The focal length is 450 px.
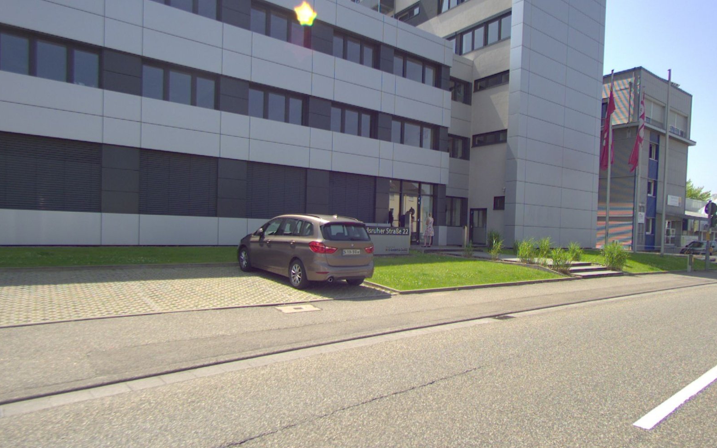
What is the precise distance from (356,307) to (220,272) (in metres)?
4.86

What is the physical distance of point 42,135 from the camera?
1433 cm

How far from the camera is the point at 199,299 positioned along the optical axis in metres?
8.23

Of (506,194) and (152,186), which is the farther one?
(506,194)

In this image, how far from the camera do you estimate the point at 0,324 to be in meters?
6.06

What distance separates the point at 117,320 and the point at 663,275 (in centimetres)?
1862

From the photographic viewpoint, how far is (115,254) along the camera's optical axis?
12.9m

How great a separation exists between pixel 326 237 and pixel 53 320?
489 centimetres

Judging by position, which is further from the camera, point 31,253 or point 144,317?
point 31,253

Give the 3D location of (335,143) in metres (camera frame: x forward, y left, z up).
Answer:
(20.63, 1.02, 3.52)

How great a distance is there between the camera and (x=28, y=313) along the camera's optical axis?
22.1ft

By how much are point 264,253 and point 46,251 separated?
6836 mm

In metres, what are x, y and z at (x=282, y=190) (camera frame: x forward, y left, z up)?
(19.43, 3.28, 1.38)

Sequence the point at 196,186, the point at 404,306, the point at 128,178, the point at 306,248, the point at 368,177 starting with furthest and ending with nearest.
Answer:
the point at 368,177
the point at 196,186
the point at 128,178
the point at 306,248
the point at 404,306

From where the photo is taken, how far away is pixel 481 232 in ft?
95.7

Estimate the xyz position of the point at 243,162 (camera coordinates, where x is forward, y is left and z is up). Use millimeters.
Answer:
(18290, 4624, 2384)

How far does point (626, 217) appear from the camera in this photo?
111ft

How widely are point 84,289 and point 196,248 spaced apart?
22.0 ft

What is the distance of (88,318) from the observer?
6.59 m

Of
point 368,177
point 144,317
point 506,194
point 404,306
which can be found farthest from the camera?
point 506,194

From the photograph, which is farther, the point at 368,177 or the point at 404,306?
the point at 368,177

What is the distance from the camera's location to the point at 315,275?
9448mm

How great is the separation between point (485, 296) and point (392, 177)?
13418 mm
